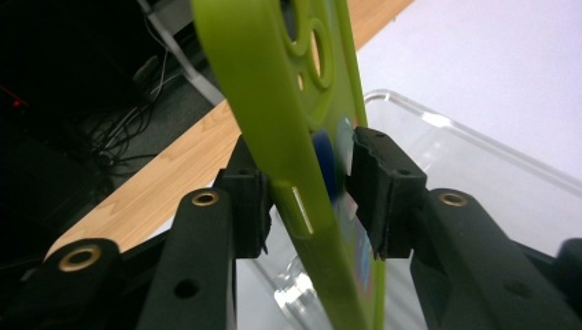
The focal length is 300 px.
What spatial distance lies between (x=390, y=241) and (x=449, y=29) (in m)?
0.250

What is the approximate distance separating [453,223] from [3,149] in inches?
51.70

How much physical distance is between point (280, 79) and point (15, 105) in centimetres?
176.7

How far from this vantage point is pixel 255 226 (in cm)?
8.0

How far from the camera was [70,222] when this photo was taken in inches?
46.97

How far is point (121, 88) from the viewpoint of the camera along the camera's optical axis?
1.336m

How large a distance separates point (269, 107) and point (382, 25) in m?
0.300

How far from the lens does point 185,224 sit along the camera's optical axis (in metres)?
0.067

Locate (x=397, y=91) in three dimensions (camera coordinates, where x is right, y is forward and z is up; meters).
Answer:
(0.085, 0.237, 0.059)

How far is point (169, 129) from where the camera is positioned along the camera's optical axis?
57.22 inches

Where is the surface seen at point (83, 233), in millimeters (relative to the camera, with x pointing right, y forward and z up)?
(-201, 285, -65)

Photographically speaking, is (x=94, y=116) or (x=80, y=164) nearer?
(x=80, y=164)

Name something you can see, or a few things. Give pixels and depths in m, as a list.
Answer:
- green phone case [288, 138]: 0.073 m

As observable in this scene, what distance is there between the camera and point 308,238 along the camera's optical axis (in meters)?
0.087

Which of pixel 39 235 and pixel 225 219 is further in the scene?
pixel 39 235

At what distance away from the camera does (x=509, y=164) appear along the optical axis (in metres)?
0.179

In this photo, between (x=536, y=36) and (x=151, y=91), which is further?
(x=151, y=91)

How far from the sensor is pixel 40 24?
111.3 centimetres
